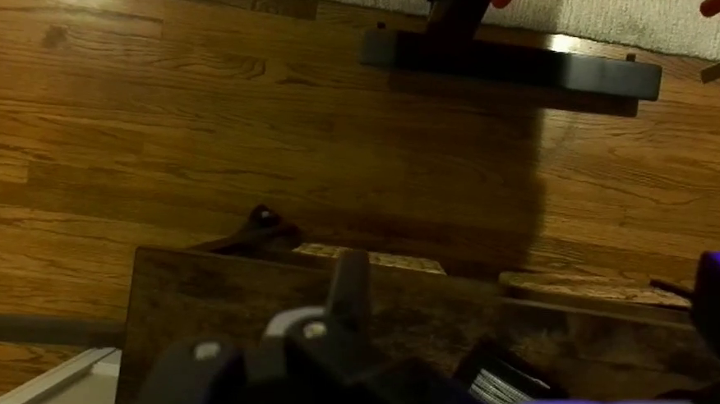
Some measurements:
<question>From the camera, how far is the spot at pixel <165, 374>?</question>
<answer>11 centimetres</answer>
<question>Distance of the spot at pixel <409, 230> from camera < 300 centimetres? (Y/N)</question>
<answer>Y</answer>
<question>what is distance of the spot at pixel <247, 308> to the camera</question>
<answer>66 centimetres</answer>
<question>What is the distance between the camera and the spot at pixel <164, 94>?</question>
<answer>153 centimetres</answer>
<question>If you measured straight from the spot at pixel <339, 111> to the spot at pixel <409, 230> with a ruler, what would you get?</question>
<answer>34 centimetres</answer>
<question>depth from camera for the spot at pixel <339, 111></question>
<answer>150 centimetres</answer>
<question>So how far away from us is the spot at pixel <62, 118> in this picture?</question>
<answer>154 centimetres</answer>
